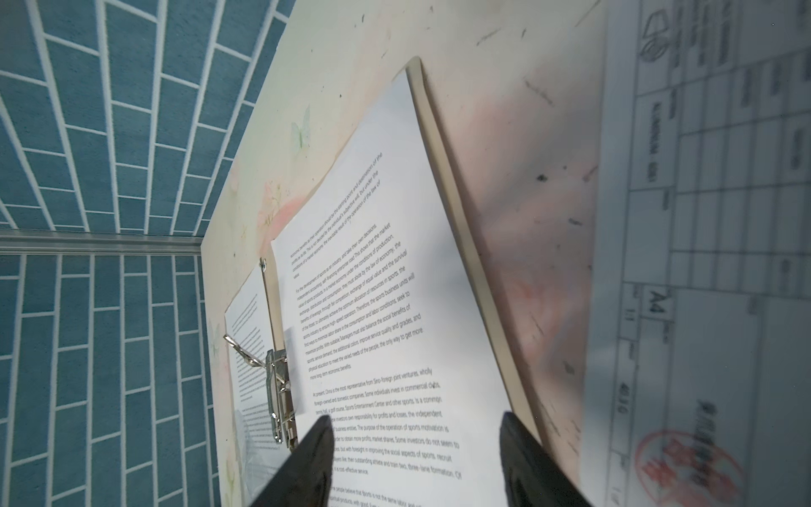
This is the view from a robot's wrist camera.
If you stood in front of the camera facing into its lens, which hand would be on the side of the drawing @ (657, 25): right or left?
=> Left.
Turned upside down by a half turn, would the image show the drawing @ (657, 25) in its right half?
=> No.
